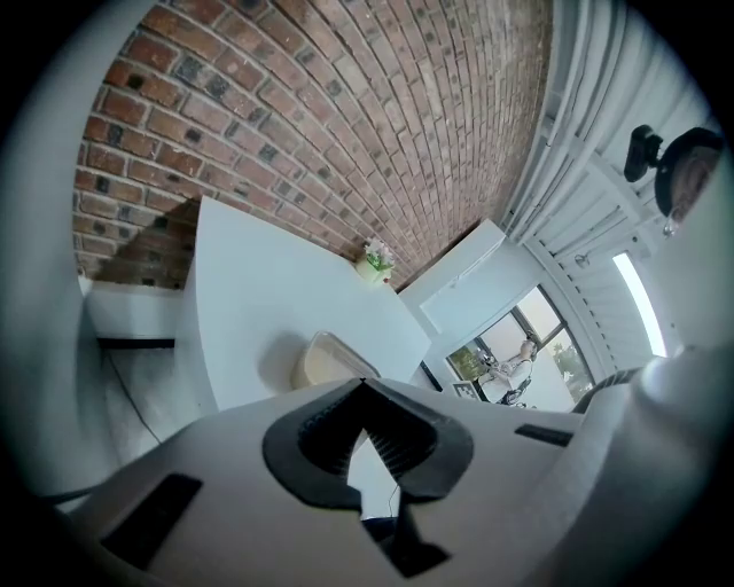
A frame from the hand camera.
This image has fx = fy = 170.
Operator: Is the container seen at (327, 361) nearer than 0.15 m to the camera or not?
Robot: no
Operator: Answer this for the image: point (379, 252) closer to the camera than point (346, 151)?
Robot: no
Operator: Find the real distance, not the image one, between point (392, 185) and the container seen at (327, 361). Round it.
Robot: 0.67 m
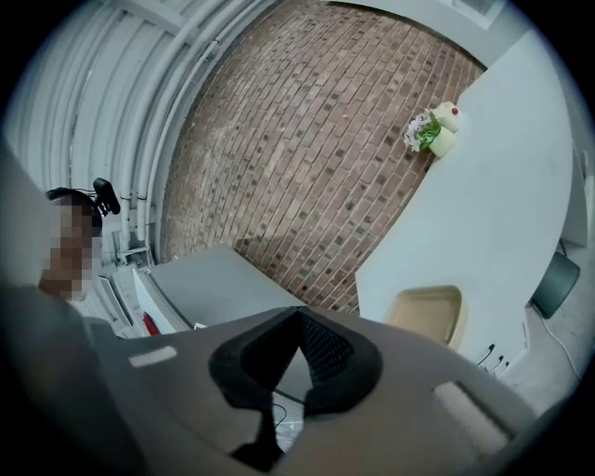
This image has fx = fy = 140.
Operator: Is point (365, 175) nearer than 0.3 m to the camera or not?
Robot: no
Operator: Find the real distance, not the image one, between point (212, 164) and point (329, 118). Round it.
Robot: 0.76 m
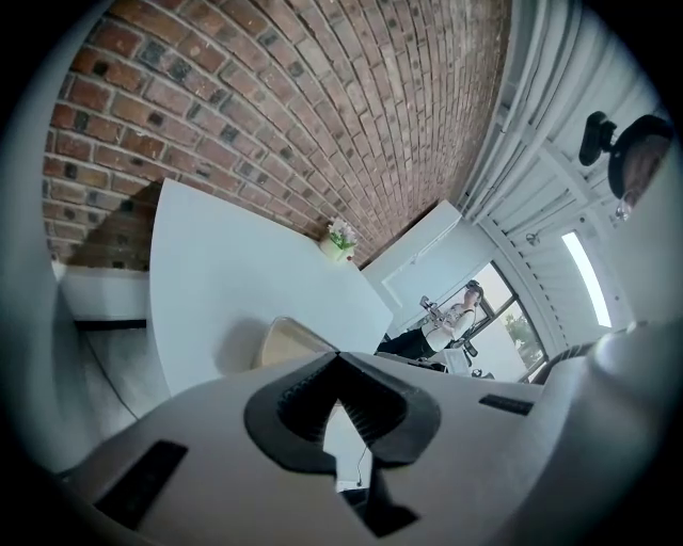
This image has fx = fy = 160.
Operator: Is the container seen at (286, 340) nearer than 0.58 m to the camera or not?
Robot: yes
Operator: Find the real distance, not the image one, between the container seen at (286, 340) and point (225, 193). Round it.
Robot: 0.44 m
